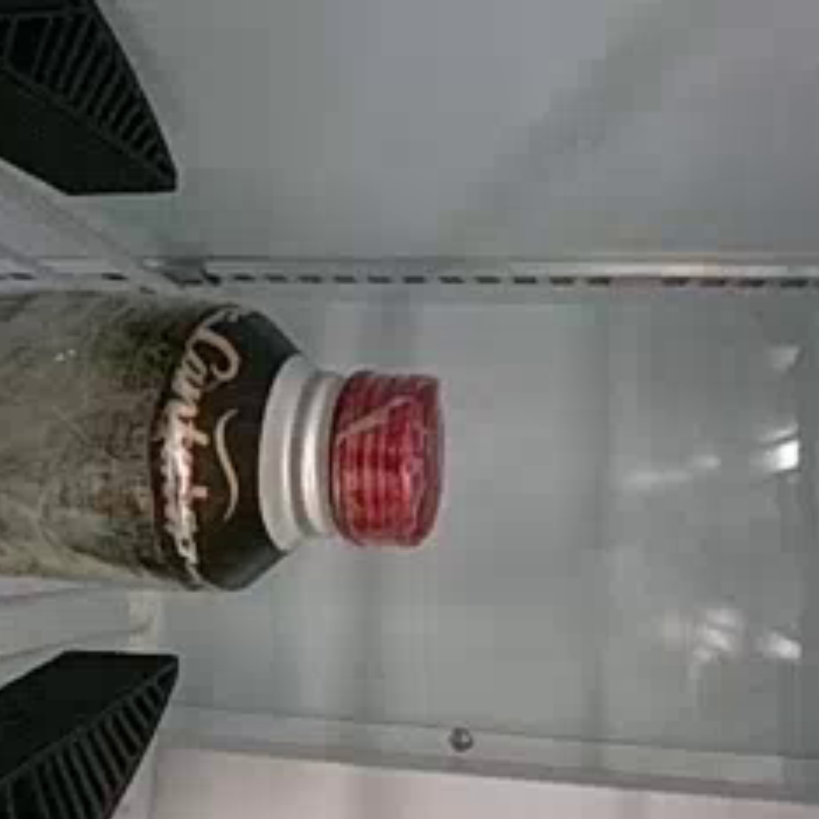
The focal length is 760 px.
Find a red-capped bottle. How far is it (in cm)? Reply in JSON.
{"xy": [40, 435], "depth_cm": 14.7}
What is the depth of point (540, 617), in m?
0.302
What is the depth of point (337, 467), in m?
0.155
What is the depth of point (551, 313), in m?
0.312
